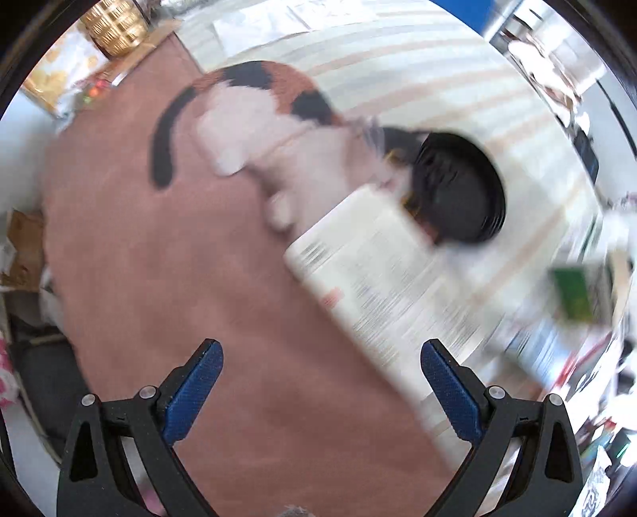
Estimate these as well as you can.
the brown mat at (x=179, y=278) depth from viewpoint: 6.6in.
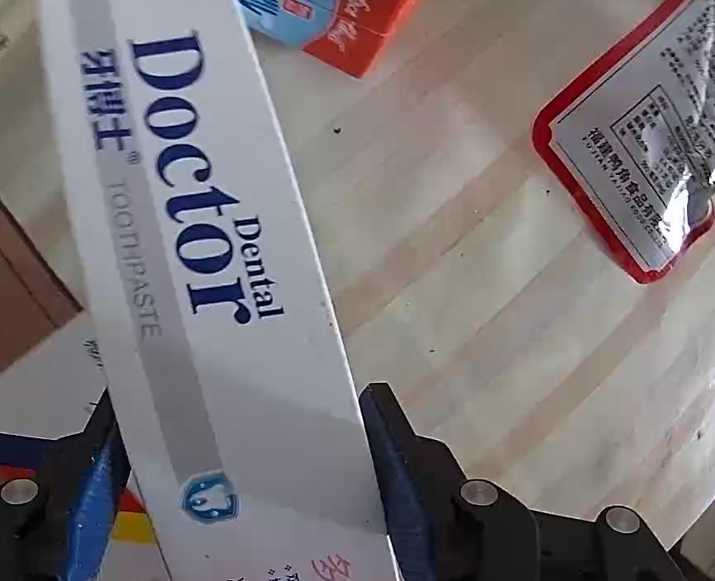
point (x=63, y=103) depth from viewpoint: 3.3in.
